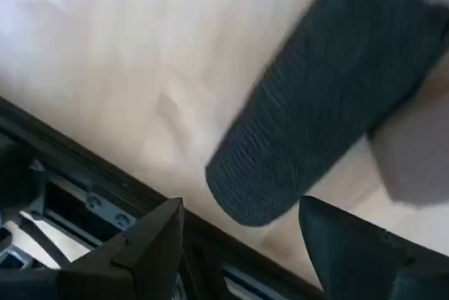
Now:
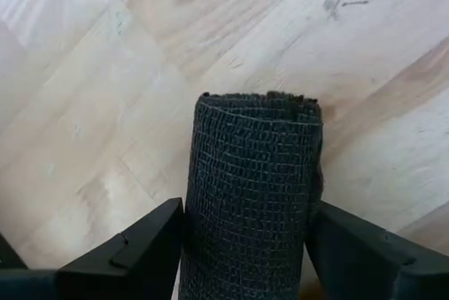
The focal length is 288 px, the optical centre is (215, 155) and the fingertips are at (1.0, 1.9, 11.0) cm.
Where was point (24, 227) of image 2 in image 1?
[130, 155]
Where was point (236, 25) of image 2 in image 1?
out of view
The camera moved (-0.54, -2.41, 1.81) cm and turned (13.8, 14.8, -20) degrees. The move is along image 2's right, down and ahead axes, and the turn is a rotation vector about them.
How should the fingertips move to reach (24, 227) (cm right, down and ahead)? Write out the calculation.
Match in image 1: (130, 155)
Lens distortion: small
Corrected for the turn = (130, 155) rotated by (-13.8, -14.8, 20) degrees = (32, 181)
Disparity in y = 181 - 227 = -46 px
Pixels from centre = 181 - 155 = 26 px
Depth = (focal length * move down - pixels from centre * move ahead) / disparity = (288 * (-2.41) - 26 * 1.81) / (-46) = (-694.08 - 47.06) / (-46) = -741.14 / (-46) = 16.1 cm
Right of the camera ≈ -10.9 cm
Down from the camera ≈ 4.1 cm
From the fingertips = (right, down, depth) - fingertips = (-10.9, 4.1, 16.1) - (1.0, 1.9, 11.0) = (-11.9, 2.2, 5.1) cm
Is that point where the fingertips would close? no
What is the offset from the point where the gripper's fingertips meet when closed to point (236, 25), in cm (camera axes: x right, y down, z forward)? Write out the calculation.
Match in image 1: out of view, so can't triangulate
Depth ≈ 11.0 cm
Right of the camera = (x - centre x) * depth / focal length = (236 - 215) * 11.0 / 288 = 0.8 cm
Down from the camera = (y - centre y) * depth / focal length = (25 - 155) * 11.0 / 288 = -5.0 cm
From the fingertips = (right, down, depth) - fingertips = (0.8, -5.0, 11.0) - (1.0, 1.9, 11.0) = (-0.2, -6.9, 0.0) cm
Is that point where the fingertips would close? no
